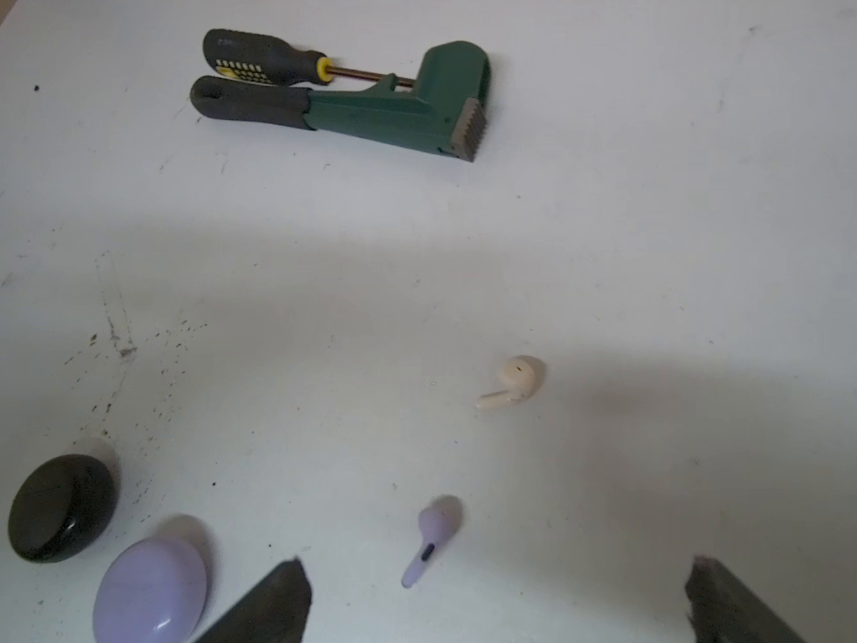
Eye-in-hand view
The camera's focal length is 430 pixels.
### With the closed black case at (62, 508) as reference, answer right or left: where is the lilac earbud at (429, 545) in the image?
right

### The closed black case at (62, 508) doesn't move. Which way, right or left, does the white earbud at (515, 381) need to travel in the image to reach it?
left

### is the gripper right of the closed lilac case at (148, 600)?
yes

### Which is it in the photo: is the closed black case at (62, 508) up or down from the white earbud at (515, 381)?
down

